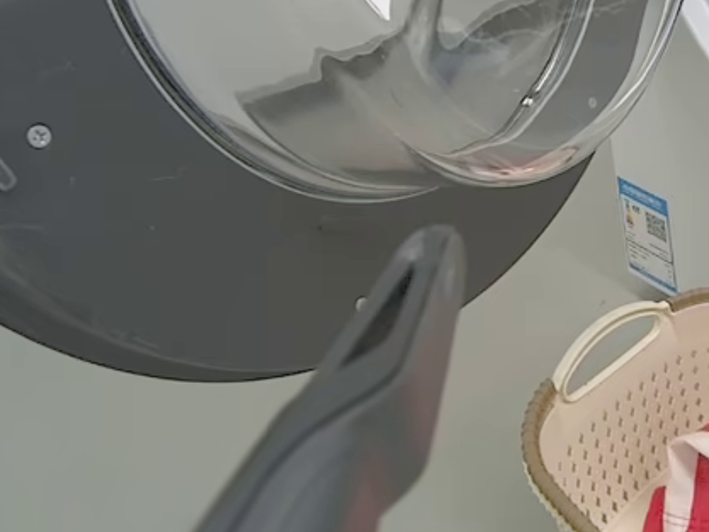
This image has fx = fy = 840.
**Can you estimate how far the point at (403, 158) is from the basket located at (595, 418) (meters)?**
0.288 m.

**Can you estimate how far the point at (17, 388) is from the point at (561, 84) (meters)?**
0.715 m.

**Can you estimate how far the point at (502, 235) is from the point at (46, 497) (meters)?**
0.524 m.

**Can you estimate how far the point at (322, 264) is from the point at (611, 274) (meters)?**
0.531 m.

**The point at (611, 274) and the basket located at (595, 418): which is further from the camera?**
The point at (611, 274).

